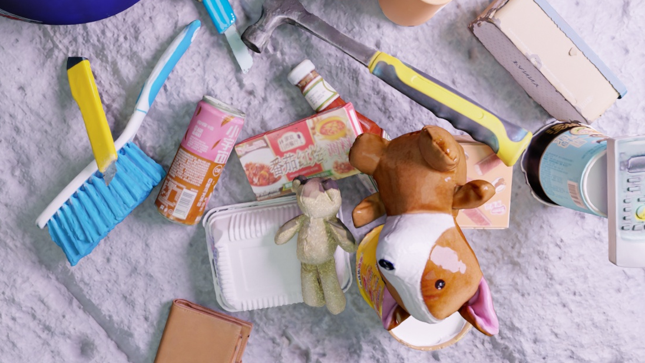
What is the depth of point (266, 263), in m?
0.622
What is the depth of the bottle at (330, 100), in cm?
63.4
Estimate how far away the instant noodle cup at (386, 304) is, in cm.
63.2
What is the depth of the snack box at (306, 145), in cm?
61.9
